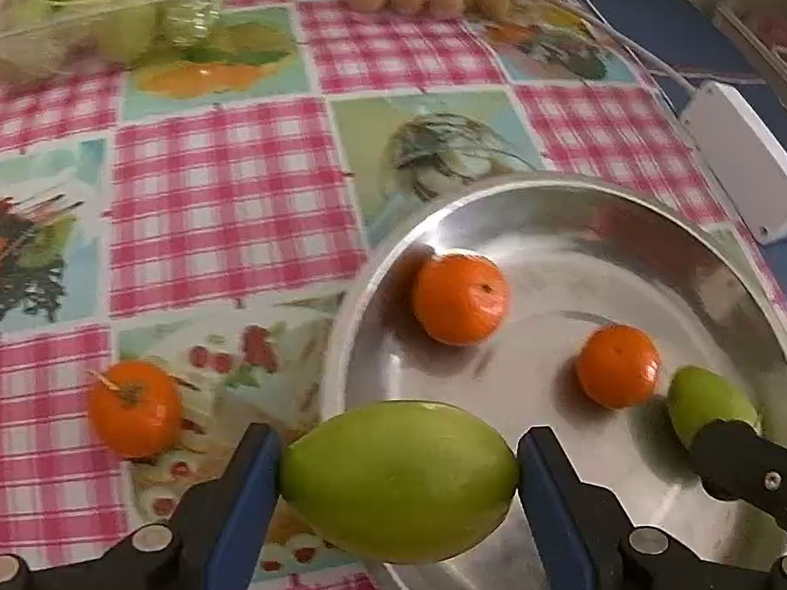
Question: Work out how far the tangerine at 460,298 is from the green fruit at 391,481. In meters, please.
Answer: I'd say 0.112 metres.

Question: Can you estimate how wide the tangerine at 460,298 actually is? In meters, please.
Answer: About 0.039 metres.

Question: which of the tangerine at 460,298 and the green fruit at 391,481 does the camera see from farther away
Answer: The tangerine is farther.

